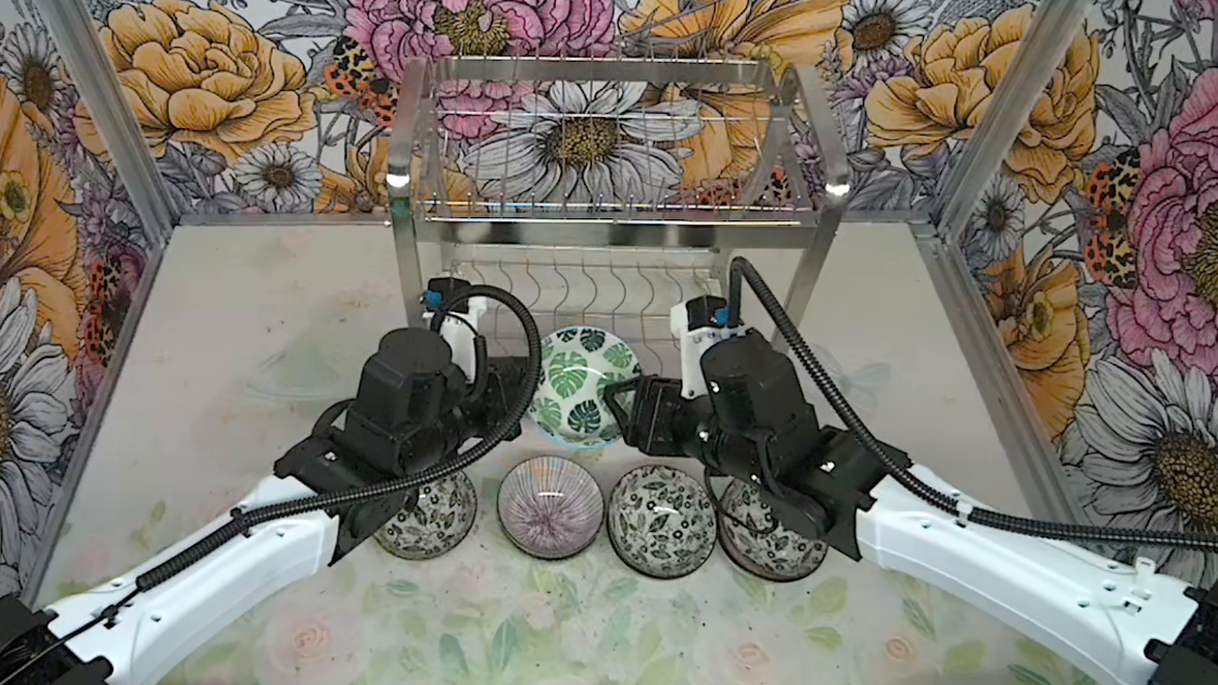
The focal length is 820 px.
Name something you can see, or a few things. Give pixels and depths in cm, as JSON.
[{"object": "purple striped bowl", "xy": [549, 507], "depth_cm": 91.3}]
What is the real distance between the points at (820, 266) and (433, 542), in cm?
49.6
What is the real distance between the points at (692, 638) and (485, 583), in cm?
22.3
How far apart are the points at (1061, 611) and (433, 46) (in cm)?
86.9
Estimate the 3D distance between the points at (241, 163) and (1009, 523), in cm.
102.9
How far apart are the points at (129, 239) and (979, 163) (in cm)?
121.9
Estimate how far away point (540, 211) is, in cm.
126.6
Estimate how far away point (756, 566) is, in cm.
87.1
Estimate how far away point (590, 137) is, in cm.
115.7
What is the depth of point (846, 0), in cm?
101.0
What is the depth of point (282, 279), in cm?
115.6
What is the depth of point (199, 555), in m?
0.503
